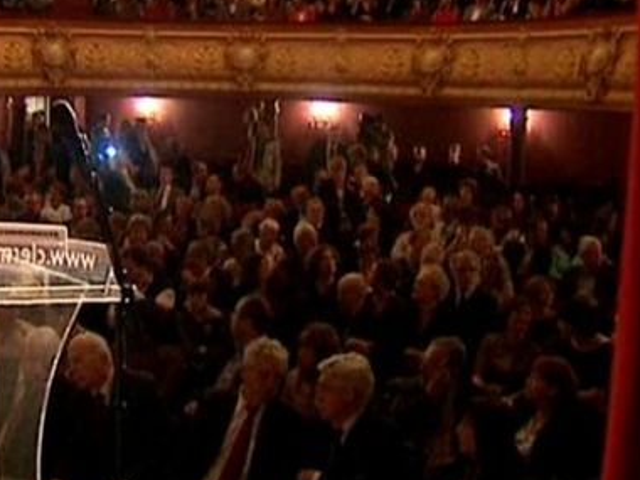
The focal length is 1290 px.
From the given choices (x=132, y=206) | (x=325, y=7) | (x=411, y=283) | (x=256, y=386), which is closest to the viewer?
(x=256, y=386)

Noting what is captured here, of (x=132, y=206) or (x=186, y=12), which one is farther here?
(x=186, y=12)

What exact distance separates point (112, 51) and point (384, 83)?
321cm

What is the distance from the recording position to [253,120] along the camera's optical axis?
53.6ft

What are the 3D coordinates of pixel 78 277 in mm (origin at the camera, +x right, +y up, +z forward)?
(-423, -65, 2246)

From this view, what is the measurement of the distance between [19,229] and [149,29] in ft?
41.5

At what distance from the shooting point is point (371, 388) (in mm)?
4008

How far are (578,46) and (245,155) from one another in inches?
227

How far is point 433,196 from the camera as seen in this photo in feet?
31.1

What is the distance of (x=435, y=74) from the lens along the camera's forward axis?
13.2 m

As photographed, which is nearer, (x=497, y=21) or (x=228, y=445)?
(x=228, y=445)

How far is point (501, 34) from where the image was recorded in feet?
40.8

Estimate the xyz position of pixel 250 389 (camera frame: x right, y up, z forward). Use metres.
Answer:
(-0.22, -0.48, 4.11)

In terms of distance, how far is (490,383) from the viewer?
5139 millimetres

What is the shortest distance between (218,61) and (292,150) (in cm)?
236

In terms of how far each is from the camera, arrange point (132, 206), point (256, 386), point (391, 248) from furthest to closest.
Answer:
point (132, 206) > point (391, 248) > point (256, 386)

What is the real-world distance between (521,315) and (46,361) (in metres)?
3.25

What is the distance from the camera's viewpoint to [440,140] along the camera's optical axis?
52.1ft

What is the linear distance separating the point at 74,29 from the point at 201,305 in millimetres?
9006

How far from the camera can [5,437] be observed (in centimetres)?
295

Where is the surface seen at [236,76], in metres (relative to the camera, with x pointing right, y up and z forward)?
(-0.93, 1.82, 14.33)

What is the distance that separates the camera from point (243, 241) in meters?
7.60

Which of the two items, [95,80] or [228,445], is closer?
[228,445]
